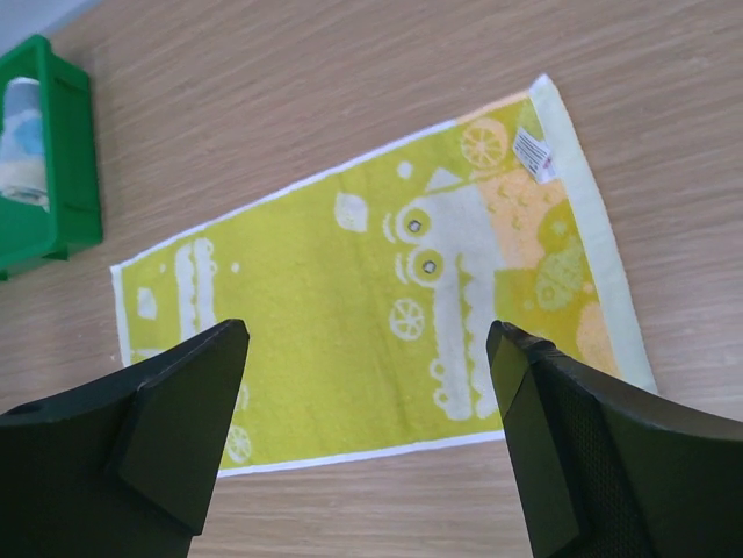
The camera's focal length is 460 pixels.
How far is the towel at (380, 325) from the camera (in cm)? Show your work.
Actual size ≈ 24.6 cm
Edges: (319, 173), (429, 447)
Size in pixels = √((429 − 319)² + (447 − 173)²) = 295 px
Depth = focal length × actual size ÷ size in pixels = 460 × 24.6 ÷ 295 = 38.4 cm
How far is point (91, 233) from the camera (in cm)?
50.3
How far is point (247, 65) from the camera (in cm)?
44.5
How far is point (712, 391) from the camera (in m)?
0.28
